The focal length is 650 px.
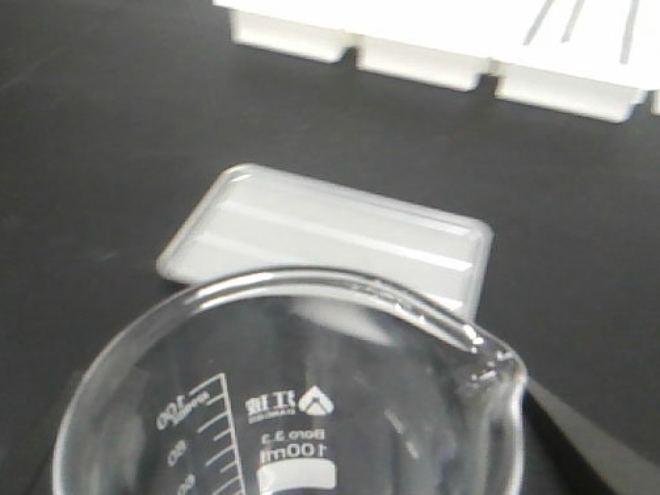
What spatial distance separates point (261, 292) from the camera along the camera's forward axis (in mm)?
116

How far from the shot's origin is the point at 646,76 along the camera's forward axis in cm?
63.9

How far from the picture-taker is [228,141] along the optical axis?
0.63 metres

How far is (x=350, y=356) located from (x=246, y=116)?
0.57 metres

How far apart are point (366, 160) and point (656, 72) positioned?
0.29 metres

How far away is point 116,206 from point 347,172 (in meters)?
0.21

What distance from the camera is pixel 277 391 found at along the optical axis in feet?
0.40

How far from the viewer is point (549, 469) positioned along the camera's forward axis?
3.73 inches

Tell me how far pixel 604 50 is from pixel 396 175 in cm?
35.7

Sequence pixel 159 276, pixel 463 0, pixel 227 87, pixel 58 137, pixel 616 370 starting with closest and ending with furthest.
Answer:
pixel 616 370
pixel 159 276
pixel 58 137
pixel 227 87
pixel 463 0

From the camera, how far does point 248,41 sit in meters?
0.78

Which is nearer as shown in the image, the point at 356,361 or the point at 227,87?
the point at 356,361

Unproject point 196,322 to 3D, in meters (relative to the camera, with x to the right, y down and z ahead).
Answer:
(-0.023, 0.013, 0.112)

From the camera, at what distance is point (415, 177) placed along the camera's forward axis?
0.61 meters

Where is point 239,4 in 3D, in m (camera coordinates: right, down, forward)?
(-0.101, -0.272, 0.726)

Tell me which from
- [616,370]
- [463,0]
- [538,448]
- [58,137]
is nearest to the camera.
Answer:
[538,448]

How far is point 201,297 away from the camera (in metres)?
0.11

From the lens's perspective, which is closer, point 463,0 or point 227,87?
point 227,87

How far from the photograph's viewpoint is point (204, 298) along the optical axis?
4.46 inches

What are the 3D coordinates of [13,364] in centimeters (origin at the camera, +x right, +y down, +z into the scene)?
(-21.5, 8.0, 43.6)

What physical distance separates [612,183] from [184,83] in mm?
445

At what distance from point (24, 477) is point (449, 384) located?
0.07 meters

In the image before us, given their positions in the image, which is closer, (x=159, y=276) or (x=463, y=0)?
(x=159, y=276)
